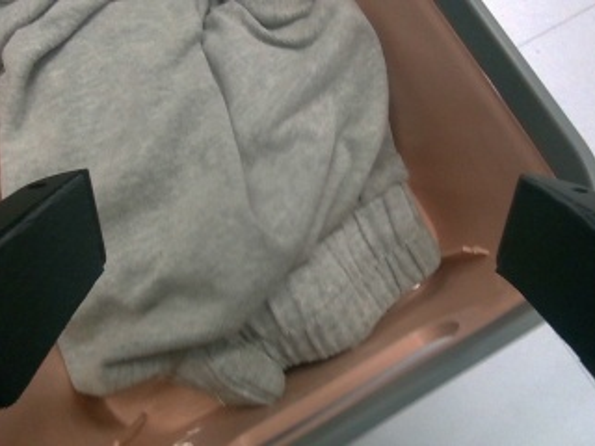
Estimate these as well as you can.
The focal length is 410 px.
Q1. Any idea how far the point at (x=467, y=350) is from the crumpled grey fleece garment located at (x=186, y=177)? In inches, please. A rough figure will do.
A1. 4

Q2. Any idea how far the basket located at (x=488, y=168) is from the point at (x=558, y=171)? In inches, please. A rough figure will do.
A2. 1

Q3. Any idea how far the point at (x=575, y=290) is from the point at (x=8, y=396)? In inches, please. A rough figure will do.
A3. 4

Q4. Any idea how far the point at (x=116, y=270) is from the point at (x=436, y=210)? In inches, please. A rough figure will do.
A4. 6

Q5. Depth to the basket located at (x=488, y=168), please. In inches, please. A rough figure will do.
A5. 6

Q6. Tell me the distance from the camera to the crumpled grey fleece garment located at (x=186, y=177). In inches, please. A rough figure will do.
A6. 6

